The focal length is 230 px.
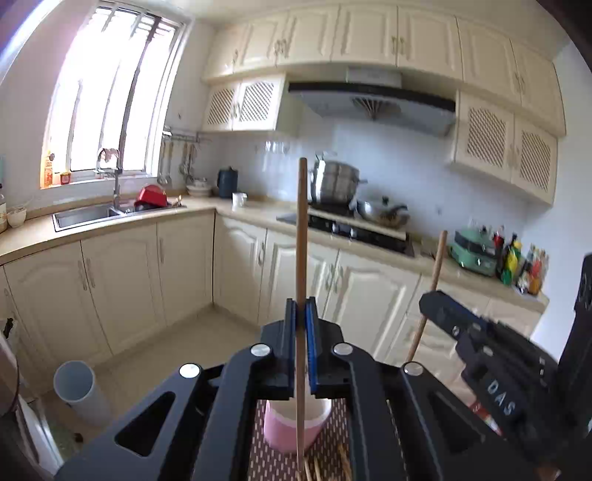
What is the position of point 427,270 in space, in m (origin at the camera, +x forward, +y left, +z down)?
(0.869, -0.562, 0.098)

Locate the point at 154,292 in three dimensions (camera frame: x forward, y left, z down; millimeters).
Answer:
(1026, 764, 236)

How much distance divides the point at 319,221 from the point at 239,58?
1.374 meters

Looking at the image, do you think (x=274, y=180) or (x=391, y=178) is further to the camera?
(x=274, y=180)

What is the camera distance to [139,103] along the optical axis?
1069mm

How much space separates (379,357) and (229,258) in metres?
1.003

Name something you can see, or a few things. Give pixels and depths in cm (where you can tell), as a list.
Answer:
- pink cup (292, 426)
- upright chopstick (302, 229)
- stove (355, 226): 110.0 cm

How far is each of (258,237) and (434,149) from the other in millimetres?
1231

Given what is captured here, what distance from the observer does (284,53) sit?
3.512ft

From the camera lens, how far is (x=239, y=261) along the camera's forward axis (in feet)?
4.131

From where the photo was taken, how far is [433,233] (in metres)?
1.291

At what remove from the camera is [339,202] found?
1.216 meters

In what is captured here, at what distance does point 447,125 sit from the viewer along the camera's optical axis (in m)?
0.895

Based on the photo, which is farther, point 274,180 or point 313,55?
point 274,180

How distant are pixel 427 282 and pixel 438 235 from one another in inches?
22.92

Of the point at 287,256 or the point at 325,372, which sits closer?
the point at 325,372

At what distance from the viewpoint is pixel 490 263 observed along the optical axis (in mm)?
818

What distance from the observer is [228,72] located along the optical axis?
4.150ft
